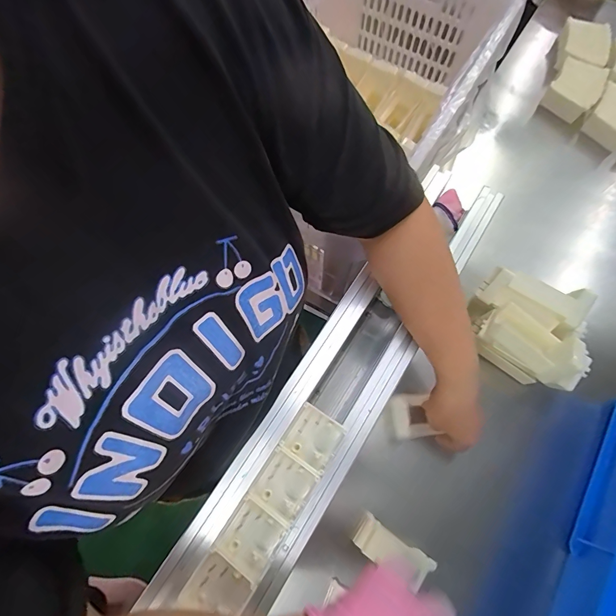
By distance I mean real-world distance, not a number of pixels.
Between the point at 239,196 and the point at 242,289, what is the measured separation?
5.8 cm

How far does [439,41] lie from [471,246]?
0.545 metres

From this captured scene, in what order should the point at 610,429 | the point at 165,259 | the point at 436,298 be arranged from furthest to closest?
the point at 610,429, the point at 436,298, the point at 165,259

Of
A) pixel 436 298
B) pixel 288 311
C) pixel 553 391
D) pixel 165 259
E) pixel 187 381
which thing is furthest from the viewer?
pixel 553 391

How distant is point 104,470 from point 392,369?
0.277 metres

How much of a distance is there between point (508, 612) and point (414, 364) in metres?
0.358

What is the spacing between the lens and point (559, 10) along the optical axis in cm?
84.3

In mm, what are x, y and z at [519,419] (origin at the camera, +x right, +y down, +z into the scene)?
(339, 179, 557)

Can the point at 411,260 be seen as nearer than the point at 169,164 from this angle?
No

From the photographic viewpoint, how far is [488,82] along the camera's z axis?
641 millimetres

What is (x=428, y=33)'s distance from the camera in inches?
27.79

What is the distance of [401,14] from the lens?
0.698 m

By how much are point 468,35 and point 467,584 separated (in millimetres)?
950

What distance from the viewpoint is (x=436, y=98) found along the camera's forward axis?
0.601 m

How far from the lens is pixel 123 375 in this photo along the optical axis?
0.198 m

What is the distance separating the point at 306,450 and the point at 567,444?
418mm

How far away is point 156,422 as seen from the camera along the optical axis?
213 mm

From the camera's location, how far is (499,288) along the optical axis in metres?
0.479

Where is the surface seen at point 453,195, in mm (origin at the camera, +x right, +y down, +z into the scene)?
(226, -175, 540)

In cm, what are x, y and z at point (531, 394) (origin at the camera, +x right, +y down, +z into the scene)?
(36.0, 14.0, 56.1)

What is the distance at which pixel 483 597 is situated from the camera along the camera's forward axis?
0.504 m

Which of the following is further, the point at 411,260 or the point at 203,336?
the point at 411,260

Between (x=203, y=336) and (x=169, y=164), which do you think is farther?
(x=203, y=336)
